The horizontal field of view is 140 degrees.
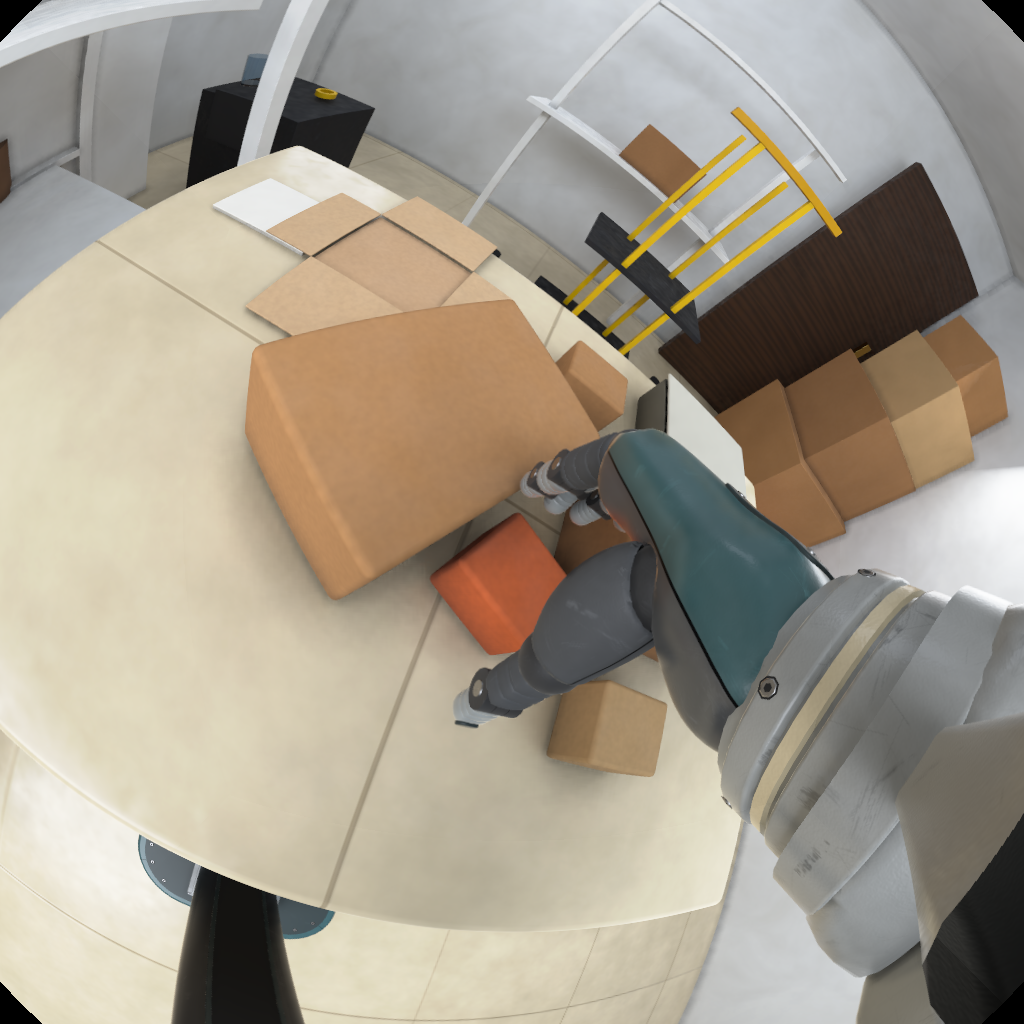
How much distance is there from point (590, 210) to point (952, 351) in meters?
2.23

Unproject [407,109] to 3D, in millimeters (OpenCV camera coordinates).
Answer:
(-648, -2497, 1683)

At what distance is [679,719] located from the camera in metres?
0.35

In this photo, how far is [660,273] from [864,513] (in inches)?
68.61

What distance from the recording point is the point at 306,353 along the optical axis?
6.81 inches

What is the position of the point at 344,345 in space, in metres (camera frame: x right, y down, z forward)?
(-0.084, -0.083, 0.186)

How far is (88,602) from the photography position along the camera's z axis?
144mm

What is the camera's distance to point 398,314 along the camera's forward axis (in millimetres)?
212

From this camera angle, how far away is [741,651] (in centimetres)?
6.4

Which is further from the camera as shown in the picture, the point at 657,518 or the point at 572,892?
the point at 572,892

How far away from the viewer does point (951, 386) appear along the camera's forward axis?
3.486 ft

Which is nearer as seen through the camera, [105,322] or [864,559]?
[105,322]

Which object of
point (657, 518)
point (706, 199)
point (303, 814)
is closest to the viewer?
point (657, 518)

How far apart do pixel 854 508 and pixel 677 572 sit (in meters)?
2.56

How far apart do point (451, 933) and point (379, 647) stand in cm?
118.7

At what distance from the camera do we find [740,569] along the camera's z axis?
72 mm

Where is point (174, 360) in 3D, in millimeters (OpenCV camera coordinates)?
(-238, -107, 214)

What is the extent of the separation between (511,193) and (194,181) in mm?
1824

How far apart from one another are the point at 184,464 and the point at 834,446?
2242 mm

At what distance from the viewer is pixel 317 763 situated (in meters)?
0.19

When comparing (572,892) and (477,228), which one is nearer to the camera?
(572,892)

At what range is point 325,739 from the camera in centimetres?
19.8

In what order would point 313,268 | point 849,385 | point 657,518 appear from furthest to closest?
point 849,385 > point 313,268 > point 657,518
